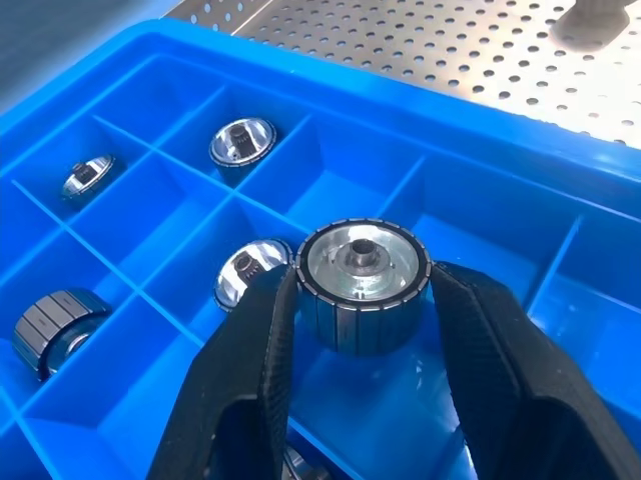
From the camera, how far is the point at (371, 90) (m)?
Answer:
0.148 m
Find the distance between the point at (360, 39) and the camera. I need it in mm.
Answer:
288 mm
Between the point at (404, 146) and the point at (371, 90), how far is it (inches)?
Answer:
1.0 in
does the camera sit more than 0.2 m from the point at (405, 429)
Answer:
no
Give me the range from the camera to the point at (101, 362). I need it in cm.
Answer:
14.1 cm
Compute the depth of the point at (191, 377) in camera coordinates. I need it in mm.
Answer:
65 mm
